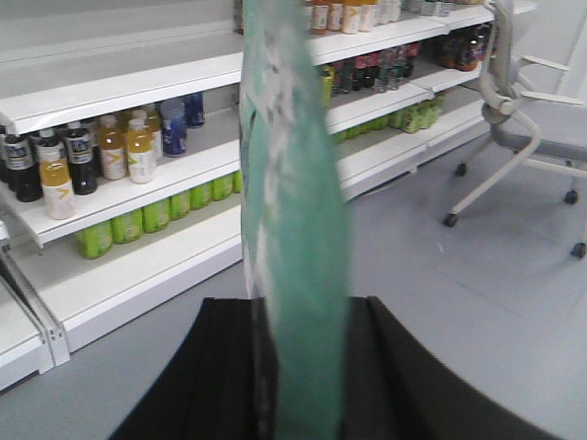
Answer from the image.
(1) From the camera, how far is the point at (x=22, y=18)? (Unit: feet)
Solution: The point at (x=22, y=18) is at a depth of 4.0 ft.
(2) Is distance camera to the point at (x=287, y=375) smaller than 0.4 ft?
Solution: Yes.
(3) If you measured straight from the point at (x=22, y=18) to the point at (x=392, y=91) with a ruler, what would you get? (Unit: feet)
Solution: Straight-line distance, the point at (x=22, y=18) to the point at (x=392, y=91): 4.9 ft.
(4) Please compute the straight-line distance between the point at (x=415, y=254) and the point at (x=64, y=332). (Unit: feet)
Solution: Measured in 3D, the distance from the point at (x=415, y=254) to the point at (x=64, y=332) is 4.2 ft.
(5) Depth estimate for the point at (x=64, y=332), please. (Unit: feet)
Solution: Relative to the camera, the point at (x=64, y=332) sits at a depth of 4.3 ft.
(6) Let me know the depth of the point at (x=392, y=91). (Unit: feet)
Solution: In camera coordinates, the point at (x=392, y=91) has a depth of 7.2 ft.
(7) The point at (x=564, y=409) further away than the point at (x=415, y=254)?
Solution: No.
